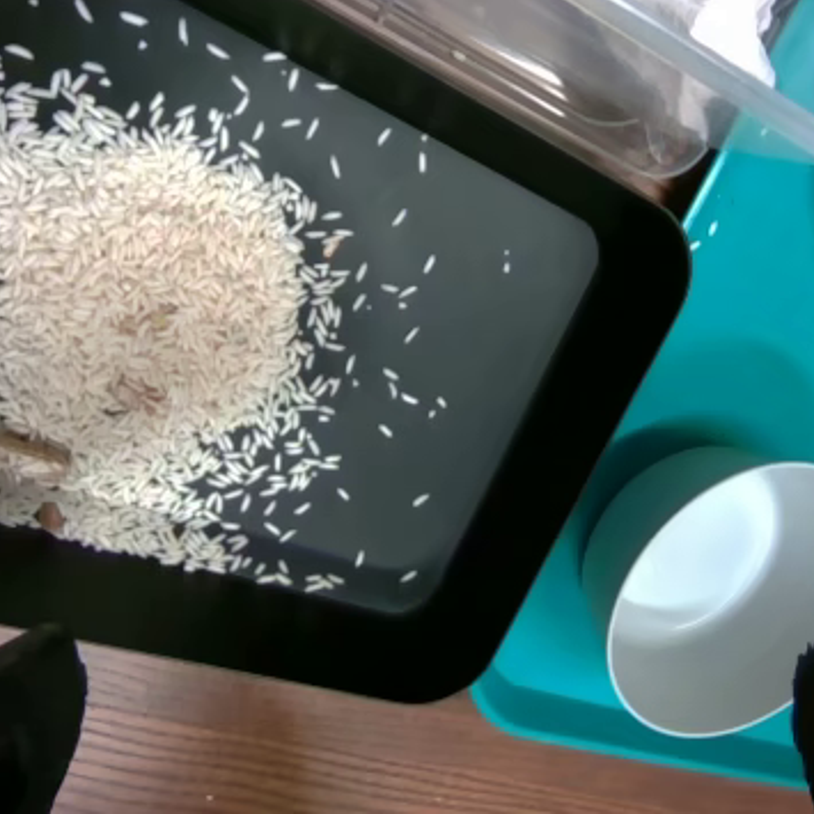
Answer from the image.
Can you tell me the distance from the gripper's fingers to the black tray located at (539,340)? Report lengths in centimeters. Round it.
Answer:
Roughly 19 centimeters
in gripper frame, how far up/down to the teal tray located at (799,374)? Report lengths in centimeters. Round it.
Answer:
Down by 6 centimeters
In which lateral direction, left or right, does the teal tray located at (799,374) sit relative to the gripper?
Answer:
Right
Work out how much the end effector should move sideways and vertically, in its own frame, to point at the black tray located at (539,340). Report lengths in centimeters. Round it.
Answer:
Right by 4 centimeters, down by 3 centimeters
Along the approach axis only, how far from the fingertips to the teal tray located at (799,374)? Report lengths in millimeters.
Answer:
Roughly 217 millimeters
